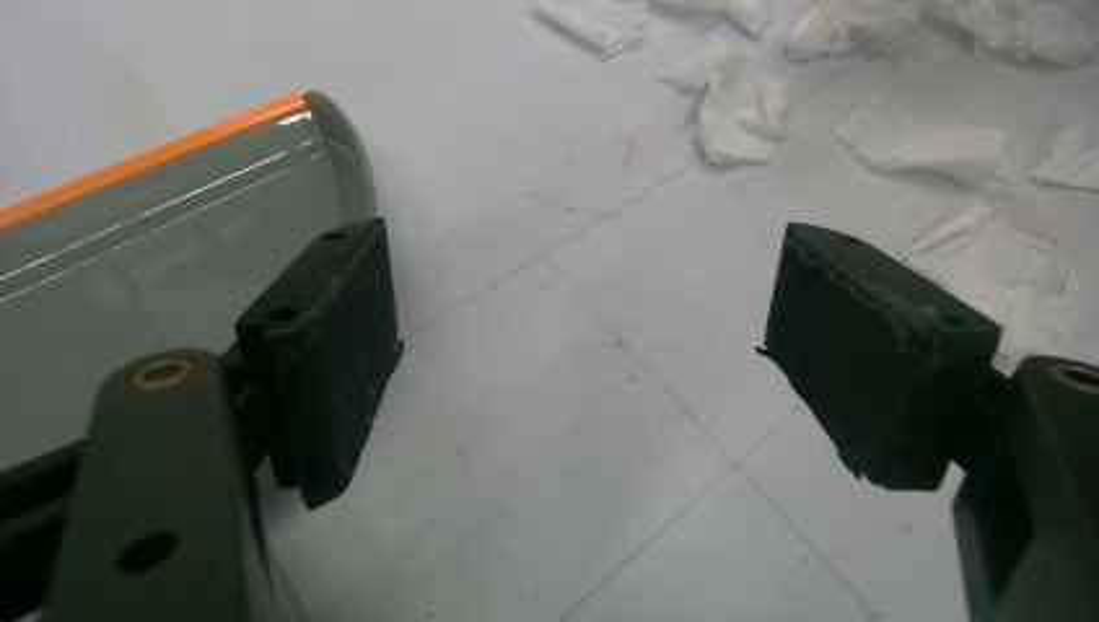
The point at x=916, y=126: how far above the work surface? 0.0 centimeters
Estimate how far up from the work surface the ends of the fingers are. 7.1 centimeters
